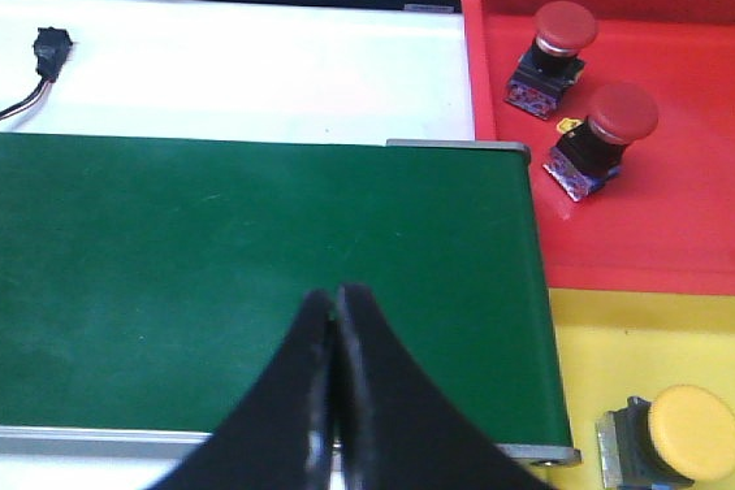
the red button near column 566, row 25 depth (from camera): 38.5 cm
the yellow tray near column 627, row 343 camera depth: 36.1 cm
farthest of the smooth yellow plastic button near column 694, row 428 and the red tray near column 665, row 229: The red tray
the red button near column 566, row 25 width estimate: 3.7 cm
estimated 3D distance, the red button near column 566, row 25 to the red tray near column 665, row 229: 14.0 cm
